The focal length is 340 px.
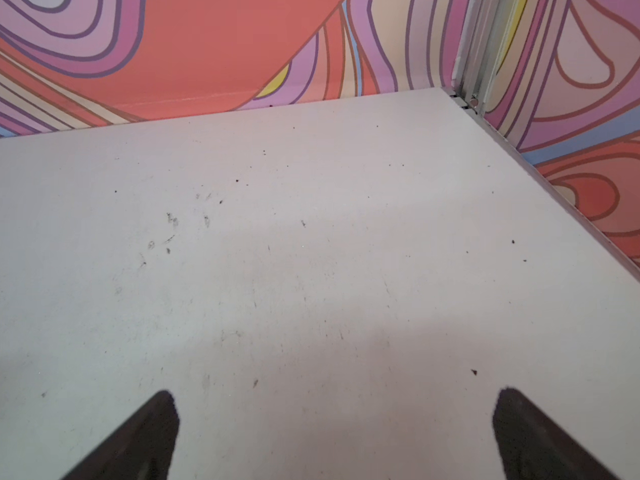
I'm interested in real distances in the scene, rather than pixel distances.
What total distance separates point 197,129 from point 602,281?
364 millimetres

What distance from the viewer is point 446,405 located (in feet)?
0.572

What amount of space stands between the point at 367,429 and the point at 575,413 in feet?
0.340

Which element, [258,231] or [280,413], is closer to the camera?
[280,413]

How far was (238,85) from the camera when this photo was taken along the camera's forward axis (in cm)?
39.6

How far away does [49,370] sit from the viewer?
7.63 inches

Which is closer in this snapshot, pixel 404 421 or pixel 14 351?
pixel 404 421

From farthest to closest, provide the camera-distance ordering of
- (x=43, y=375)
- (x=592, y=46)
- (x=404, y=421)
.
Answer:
(x=592, y=46), (x=43, y=375), (x=404, y=421)

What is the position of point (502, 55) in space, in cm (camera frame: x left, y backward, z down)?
(-22.0, -38.9, -20.8)

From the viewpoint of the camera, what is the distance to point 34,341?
0.205 metres

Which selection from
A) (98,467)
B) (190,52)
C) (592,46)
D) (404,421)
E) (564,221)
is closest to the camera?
(98,467)

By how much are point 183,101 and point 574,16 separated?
408 mm

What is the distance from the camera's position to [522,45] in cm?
35.6

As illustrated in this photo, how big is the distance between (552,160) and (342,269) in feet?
0.906

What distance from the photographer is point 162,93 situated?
38.6 centimetres

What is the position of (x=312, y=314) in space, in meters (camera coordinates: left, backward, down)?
(0.004, -0.210, 0.042)

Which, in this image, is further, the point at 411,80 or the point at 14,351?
the point at 411,80

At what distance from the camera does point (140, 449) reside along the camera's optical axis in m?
0.081

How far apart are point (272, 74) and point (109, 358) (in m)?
0.321

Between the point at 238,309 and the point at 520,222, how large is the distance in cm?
21.2

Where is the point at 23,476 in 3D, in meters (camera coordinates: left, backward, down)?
(0.131, -0.162, 0.098)

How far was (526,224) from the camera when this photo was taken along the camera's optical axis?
252 millimetres

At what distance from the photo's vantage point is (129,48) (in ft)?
1.151
